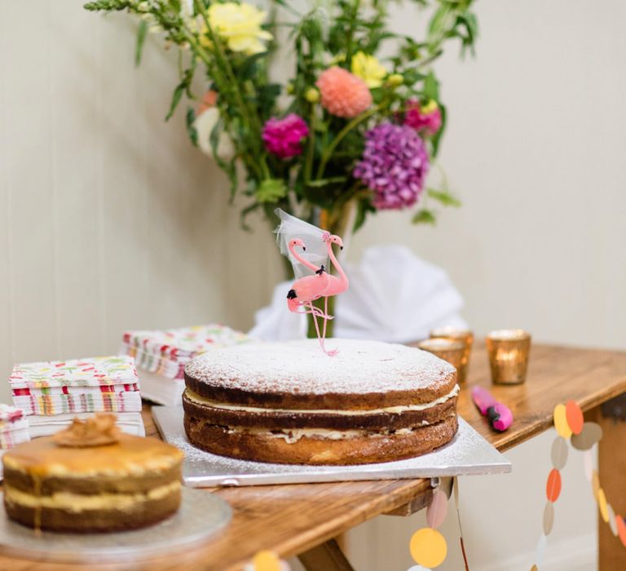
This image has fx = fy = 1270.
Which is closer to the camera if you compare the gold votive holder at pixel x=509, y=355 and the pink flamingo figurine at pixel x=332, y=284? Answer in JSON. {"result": "pink flamingo figurine"}
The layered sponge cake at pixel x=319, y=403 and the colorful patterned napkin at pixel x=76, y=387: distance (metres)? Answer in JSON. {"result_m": 0.3}
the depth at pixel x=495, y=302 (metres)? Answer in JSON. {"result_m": 2.5}
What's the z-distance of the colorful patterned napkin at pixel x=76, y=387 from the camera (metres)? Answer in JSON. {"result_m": 1.4}
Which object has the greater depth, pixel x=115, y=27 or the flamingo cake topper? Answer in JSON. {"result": "pixel x=115, y=27"}
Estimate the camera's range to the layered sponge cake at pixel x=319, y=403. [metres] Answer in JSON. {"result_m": 1.3}
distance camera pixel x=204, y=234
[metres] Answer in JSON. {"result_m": 2.1}
